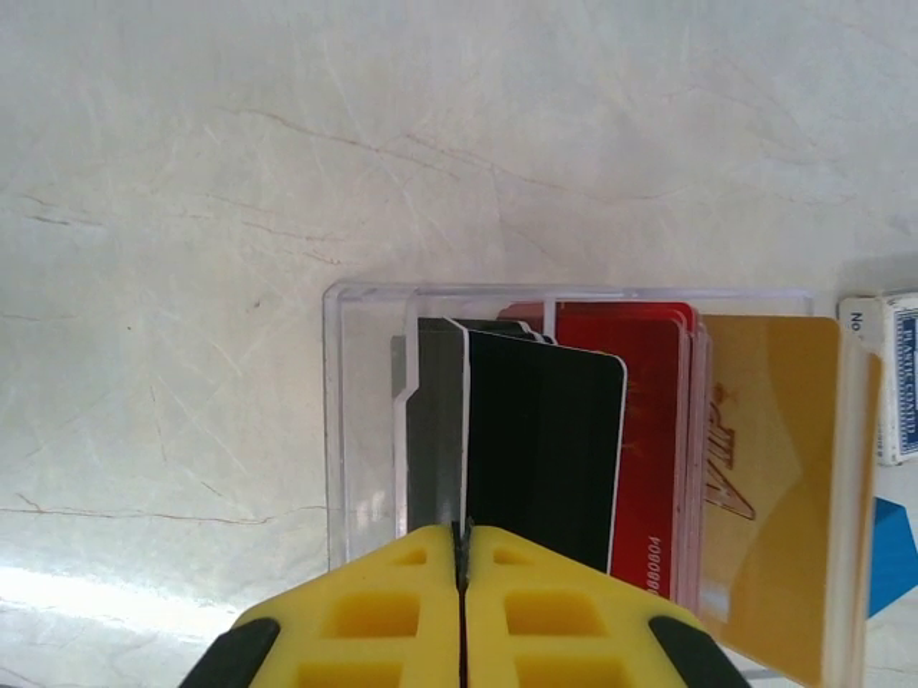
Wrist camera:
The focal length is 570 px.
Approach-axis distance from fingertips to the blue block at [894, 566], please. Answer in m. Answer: 0.077
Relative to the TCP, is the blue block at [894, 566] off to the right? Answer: yes
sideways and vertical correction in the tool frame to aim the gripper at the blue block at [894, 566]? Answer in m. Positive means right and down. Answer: [0.156, 0.087]
